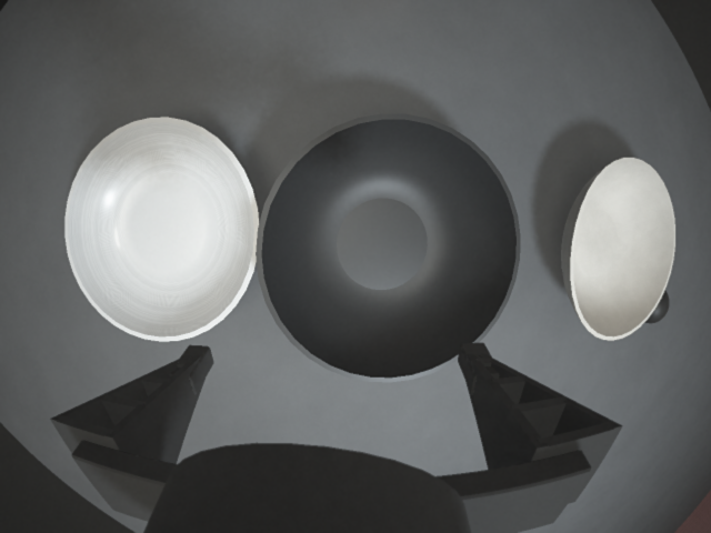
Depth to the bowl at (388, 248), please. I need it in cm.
21.9
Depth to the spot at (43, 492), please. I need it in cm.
90.6
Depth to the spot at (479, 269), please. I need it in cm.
20.8
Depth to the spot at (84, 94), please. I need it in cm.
17.2
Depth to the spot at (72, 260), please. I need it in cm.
16.7
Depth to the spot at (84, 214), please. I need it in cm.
17.2
